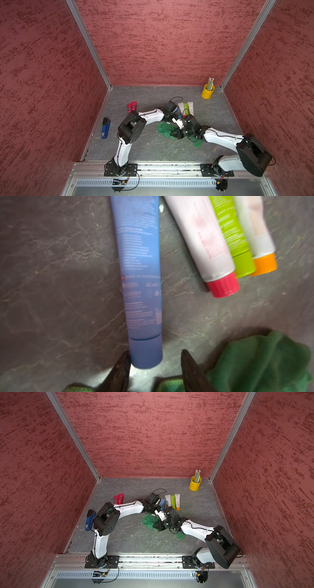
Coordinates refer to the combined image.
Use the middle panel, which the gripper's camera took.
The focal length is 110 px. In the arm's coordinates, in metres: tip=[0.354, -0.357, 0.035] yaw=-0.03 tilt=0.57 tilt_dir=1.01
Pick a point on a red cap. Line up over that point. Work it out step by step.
Red cap: pixel (223, 285)
Spot straight below the gripper: (156, 355)
Gap right in the image ≈ 0.068 m
Gap up in the image ≈ 0.058 m
Image right, in the arm's axes = (cos(yaw), sin(yaw)) = (cos(-0.03), sin(-0.03)) = (1.000, -0.030)
Image up, in the arm's axes = (-sin(yaw), cos(yaw)) = (0.030, 1.000)
Move = gap right × image right + gap up × image up = 0.068 × (1.000, -0.030) + 0.058 × (0.030, 1.000) = (0.070, 0.056) m
Goal = tip + move = (0.354, -0.357) + (0.070, 0.056) = (0.424, -0.301) m
Length of the move = √(0.070² + 0.056²) = 0.090 m
Lined up before the move (within 0.02 m)? 0.090 ≥ 0.02, so no
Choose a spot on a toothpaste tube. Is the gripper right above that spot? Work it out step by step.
Toothpaste tube: pixel (141, 272)
Spot straight below the gripper: (156, 355)
Gap right in the image ≈ -0.014 m
Gap up in the image ≈ 0.066 m
Image right, in the arm's axes = (cos(yaw), sin(yaw)) = (cos(-0.03), sin(-0.03)) = (1.000, -0.030)
Image up, in the arm's axes = (-sin(yaw), cos(yaw)) = (0.030, 1.000)
Move = gap right × image right + gap up × image up = -0.014 × (1.000, -0.030) + 0.066 × (0.030, 1.000) = (-0.012, 0.066) m
Goal = tip + move = (0.354, -0.357) + (-0.012, 0.066) = (0.342, -0.291) m
Length of the move = √((-0.012)² + 0.066²) = 0.067 m
Lined up (within 0.02 m)? 0.067 ≥ 0.02, so no
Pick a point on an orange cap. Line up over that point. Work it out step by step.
Orange cap: pixel (264, 264)
Spot straight below the gripper: (156, 355)
Gap right in the image ≈ 0.130 m
Gap up in the image ≈ 0.082 m
Image right, in the arm's axes = (cos(yaw), sin(yaw)) = (cos(-0.03), sin(-0.03)) = (1.000, -0.030)
Image up, in the arm's axes = (-sin(yaw), cos(yaw)) = (0.030, 1.000)
Move = gap right × image right + gap up × image up = 0.130 × (1.000, -0.030) + 0.082 × (0.030, 1.000) = (0.132, 0.078) m
Goal = tip + move = (0.354, -0.357) + (0.132, 0.078) = (0.486, -0.279) m
Length of the move = √(0.132² + 0.078²) = 0.153 m
Lined up before the move (within 0.02 m)? 0.153 ≥ 0.02, so no
